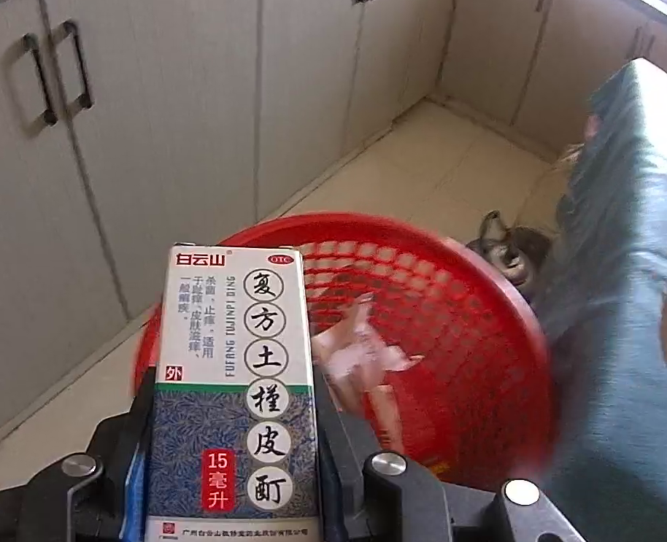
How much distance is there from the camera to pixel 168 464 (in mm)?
81

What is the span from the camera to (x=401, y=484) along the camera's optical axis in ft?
0.257

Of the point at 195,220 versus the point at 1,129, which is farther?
the point at 195,220

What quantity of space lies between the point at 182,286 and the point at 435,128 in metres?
1.692

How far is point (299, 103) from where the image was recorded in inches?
38.28

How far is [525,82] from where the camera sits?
1533mm

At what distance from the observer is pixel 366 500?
79mm

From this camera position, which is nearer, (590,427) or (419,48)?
(590,427)

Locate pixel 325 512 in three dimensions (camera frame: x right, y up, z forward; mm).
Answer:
(1, -48, 80)

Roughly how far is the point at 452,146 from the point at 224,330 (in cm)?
162.8

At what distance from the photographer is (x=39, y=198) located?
0.516 meters

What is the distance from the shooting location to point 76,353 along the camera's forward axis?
0.758 metres

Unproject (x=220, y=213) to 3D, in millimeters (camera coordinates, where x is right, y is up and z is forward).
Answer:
(-243, 125, 939)

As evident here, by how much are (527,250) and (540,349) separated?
0.911 meters

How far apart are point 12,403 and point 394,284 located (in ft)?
2.514

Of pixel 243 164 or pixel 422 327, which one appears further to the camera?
pixel 243 164

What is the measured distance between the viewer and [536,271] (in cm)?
102.3

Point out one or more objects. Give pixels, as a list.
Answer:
- red mesh basket (455, 333)
